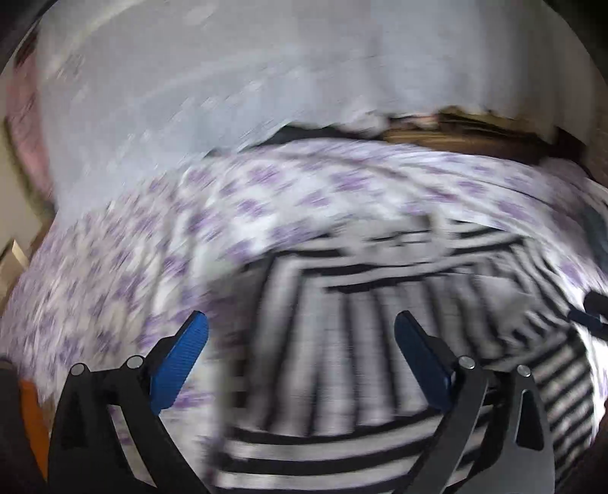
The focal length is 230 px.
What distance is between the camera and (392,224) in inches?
11.60

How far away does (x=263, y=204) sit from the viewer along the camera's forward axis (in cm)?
37.0

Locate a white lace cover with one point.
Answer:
(227, 76)

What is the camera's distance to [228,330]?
203mm

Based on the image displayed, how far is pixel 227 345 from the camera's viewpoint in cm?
19.3

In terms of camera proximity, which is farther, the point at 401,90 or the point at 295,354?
the point at 401,90

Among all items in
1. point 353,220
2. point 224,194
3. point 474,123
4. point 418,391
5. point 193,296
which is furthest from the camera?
point 474,123

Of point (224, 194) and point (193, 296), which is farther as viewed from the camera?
point (224, 194)

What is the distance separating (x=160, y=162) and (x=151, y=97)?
206 millimetres

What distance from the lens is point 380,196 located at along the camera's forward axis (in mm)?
346

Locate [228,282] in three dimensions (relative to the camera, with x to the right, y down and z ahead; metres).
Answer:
(-0.079, 0.037, 0.247)

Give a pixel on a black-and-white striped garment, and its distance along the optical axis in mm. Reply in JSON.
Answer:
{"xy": [342, 380], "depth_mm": 158}

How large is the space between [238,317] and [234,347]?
3.2 centimetres

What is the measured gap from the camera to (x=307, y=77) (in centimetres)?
45.7

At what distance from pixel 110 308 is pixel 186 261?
5.64 inches

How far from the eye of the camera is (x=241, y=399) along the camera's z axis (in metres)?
0.152

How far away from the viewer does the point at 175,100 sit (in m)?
0.457

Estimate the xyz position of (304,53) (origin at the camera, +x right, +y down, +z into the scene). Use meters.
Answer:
(0.009, -0.466, 0.411)

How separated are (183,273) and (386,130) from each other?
567 millimetres
